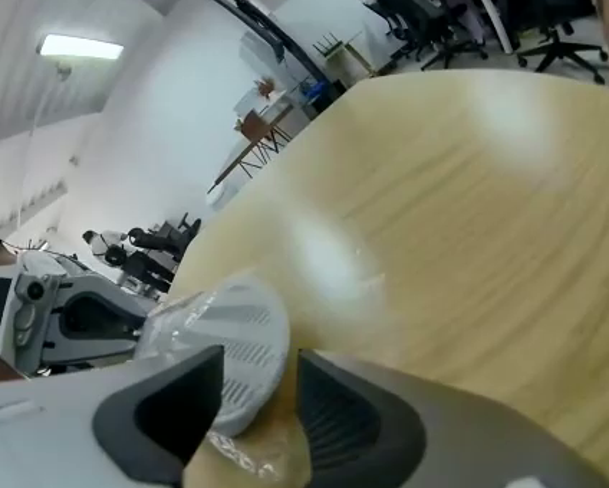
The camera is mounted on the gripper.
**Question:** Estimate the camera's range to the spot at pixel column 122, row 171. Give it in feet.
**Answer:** Around 9.2 ft

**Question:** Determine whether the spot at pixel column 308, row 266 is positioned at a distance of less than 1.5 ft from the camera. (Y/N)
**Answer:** Y

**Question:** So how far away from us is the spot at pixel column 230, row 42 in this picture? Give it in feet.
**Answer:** Around 7.3 ft

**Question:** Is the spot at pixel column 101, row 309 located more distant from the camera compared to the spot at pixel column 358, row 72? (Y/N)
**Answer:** N

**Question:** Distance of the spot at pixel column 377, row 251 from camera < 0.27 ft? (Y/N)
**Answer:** N

